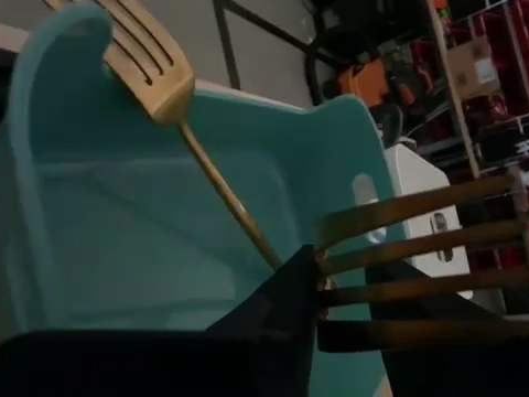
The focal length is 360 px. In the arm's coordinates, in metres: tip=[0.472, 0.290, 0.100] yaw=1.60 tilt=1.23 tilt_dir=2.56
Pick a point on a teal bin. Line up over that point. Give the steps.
Teal bin: at (110, 247)
Where the gripper would land: (145, 306)
Offset right in the picture: about -0.022 m
Offset up in the picture: about 0.020 m
Picture right, in the arm's axes = (cos(yaw), sin(yaw)) = (cos(1.60), sin(1.60)) = (-0.029, 1.000)
Picture up, in the arm's axes = (-sin(yaw), cos(yaw)) = (-1.000, -0.029)
Move = offset right * picture right + offset up * picture up = -0.022 * (-0.029, 1.000) + 0.020 * (-1.000, -0.029) = (-0.019, -0.023) m
Target = tip + move = (0.472, 0.290) + (-0.019, -0.023) = (0.453, 0.267) m
Distance to move = sqrt((-0.019)^2 + (-0.023)^2) = 0.030 m
Already lined up (within 0.02 m)? 0.030 >= 0.02, so no
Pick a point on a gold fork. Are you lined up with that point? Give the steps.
Gold fork: at (146, 56)
Where the gripper would land: (145, 306)
Offset right in the picture: about -0.058 m
Offset up in the picture: about 0.063 m
Picture right, in the arm's axes = (cos(yaw), sin(yaw)) = (cos(1.60), sin(1.60)) = (-0.029, 1.000)
Picture up, in the arm's axes = (-sin(yaw), cos(yaw)) = (-1.000, -0.029)
Move = offset right * picture right + offset up * picture up = -0.058 * (-0.029, 1.000) + 0.063 * (-1.000, -0.029) = (-0.061, -0.060) m
Target = tip + move = (0.472, 0.290) + (-0.061, -0.060) = (0.411, 0.230) m
Distance to move = sqrt((-0.061)^2 + (-0.060)^2) = 0.086 m
Lined up (within 0.02 m)? 0.086 >= 0.02, so no
